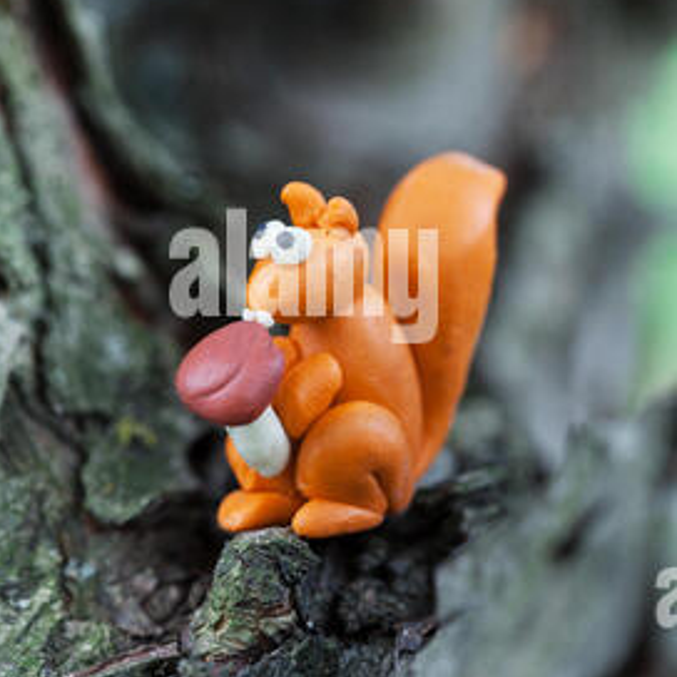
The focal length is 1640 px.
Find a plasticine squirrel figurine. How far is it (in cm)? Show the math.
Position in the image: (347, 357)
Edge pixels: (237, 531), (456, 153)
Size in pixels = sqrt((456 - 237)^2 + (531 - 153)^2) = 437 px
Actual size: about 4.9 cm
Distance from the camera = focal length * actual size / size in pixels = 1640 * 4.9 / 437 = 18.4 cm
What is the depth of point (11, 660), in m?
0.177
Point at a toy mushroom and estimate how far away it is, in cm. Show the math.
Position in the image: (240, 392)
Edge pixels: (215, 332), (272, 476)
Size in pixels = sqrt((272 - 215)^2 + (476 - 332)^2) = 155 px
Actual size: about 1.6 cm
Distance from the camera = focal length * actual size / size in pixels = 1640 * 1.6 / 155 = 16.9 cm
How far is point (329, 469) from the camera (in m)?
0.180
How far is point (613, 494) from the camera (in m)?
0.240
